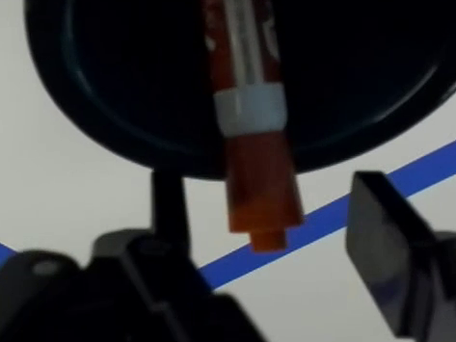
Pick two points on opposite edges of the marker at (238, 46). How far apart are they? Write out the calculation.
Actual span ≈ 1.6 cm
Edges: (209, 50), (275, 41)
Apparent span = √((275 − 209)² + (50 − 41)²) = 67 px
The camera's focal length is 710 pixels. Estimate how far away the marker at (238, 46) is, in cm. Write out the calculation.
Distance = focal length × actual span ÷ apparent span = 710 × 1.6 ÷ 67 = 17.0 cm
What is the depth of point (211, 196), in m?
0.343
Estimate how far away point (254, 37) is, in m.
0.172
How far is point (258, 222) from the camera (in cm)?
17.0
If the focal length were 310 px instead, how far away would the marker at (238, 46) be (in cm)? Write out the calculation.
Distance = focal length × actual span ÷ apparent span = 310 × 1.6 ÷ 67 = 7.4 cm
